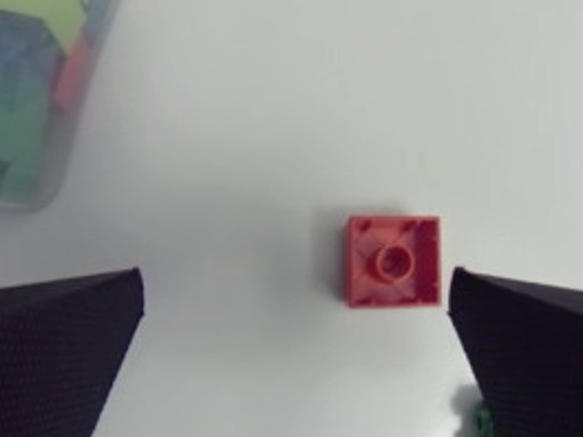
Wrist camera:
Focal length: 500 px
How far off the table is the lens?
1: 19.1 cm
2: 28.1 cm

1

